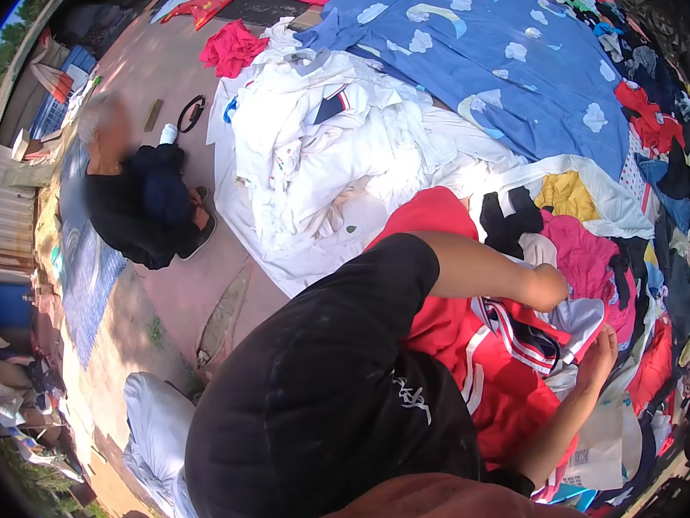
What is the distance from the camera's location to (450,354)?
1.560 feet

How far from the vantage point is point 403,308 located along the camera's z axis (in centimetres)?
26.6

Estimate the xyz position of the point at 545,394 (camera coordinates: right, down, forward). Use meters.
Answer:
(0.460, 0.324, 0.435)

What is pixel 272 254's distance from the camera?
1028mm

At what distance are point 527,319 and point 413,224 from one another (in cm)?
29.3

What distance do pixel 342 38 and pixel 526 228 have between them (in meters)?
1.128

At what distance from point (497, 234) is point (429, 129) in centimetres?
45.8

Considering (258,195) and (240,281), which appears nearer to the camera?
(258,195)

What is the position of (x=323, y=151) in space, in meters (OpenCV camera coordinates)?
(-0.070, -0.339, 0.808)

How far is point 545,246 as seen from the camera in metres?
0.689

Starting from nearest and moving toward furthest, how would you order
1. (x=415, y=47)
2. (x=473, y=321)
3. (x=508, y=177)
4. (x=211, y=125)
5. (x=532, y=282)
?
(x=532, y=282)
(x=473, y=321)
(x=508, y=177)
(x=415, y=47)
(x=211, y=125)

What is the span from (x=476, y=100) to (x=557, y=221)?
1.776 ft

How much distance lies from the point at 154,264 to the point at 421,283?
1.093m

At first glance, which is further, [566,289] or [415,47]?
[415,47]

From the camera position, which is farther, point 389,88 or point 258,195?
point 258,195

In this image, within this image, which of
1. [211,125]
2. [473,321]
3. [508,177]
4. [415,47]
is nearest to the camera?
[473,321]

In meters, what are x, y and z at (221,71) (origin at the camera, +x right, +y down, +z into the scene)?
(-0.727, -1.069, 1.162)

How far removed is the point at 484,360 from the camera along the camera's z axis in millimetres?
594

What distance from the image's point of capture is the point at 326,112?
0.713m

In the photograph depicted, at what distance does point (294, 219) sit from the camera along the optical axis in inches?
35.98

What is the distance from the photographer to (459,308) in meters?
0.444

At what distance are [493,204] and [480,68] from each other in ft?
2.026

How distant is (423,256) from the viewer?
318mm
